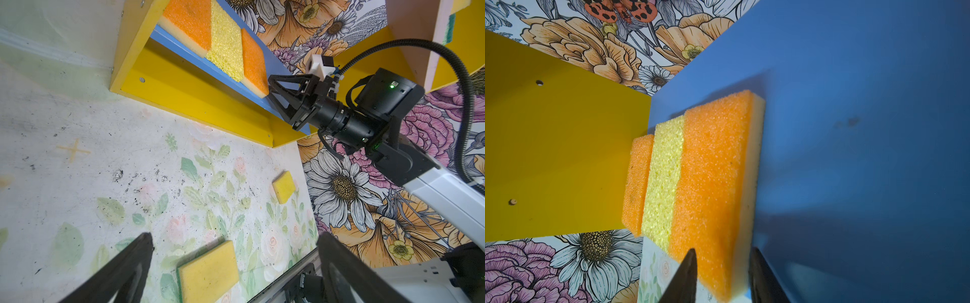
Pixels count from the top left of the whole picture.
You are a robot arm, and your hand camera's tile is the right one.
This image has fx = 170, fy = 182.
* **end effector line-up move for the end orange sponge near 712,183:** Left: 0.5 cm, then up: 2.4 cm.
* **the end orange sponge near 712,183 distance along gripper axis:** 3.2 cm.
